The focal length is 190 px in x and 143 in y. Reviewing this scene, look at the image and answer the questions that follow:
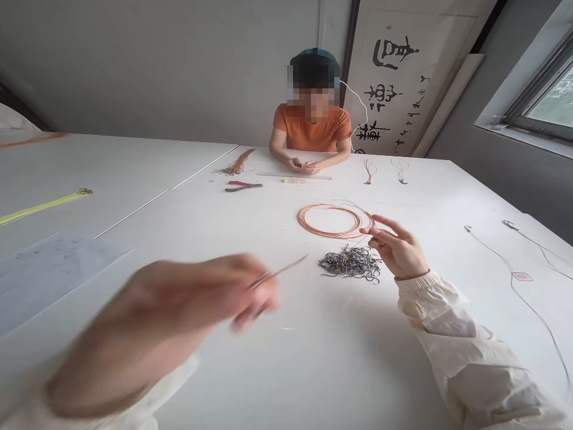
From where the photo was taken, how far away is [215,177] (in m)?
0.787

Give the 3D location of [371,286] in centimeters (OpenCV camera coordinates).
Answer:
(17.2, 19.3, 35.7)

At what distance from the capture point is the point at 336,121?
0.876 meters

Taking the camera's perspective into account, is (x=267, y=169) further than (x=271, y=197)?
Yes

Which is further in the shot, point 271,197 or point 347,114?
point 347,114

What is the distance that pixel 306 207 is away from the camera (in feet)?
1.902

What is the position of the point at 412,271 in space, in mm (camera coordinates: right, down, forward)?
(187, 112, 250)

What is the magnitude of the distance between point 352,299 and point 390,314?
7.3 centimetres

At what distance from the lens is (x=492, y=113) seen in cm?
88.5

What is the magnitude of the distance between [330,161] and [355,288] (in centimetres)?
69.9

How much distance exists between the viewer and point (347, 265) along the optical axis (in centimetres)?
40.0

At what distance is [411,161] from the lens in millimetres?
902

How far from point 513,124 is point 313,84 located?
1.213 metres

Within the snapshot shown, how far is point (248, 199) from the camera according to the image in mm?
656

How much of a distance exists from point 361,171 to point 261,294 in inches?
33.77

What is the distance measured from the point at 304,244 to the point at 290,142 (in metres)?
0.835

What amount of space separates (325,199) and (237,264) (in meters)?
0.533

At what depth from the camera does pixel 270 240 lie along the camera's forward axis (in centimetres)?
50.8

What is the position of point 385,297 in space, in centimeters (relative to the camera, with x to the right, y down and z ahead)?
(19.0, 21.2, 33.5)

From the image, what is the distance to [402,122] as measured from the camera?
4.755 ft
